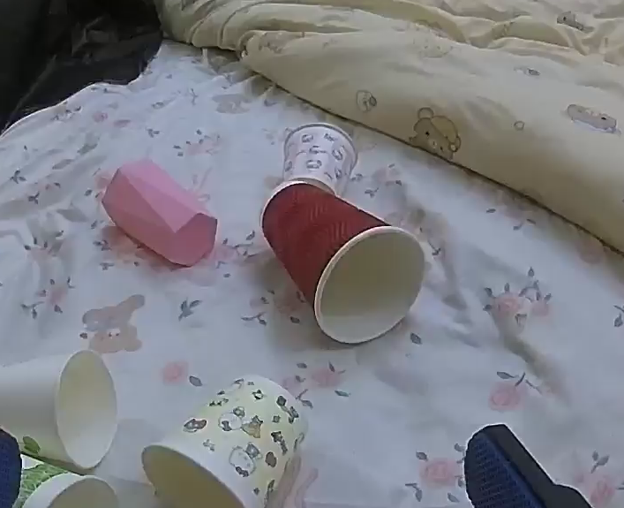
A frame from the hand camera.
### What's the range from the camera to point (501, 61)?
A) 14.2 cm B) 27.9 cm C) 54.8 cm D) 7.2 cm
C

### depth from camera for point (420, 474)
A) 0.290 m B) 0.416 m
A

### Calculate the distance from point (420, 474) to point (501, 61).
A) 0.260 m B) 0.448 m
B

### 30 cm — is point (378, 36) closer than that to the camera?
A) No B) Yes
A

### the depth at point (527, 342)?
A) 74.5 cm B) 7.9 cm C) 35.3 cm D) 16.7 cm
C

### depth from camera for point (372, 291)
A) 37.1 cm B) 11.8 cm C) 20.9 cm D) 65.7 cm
A

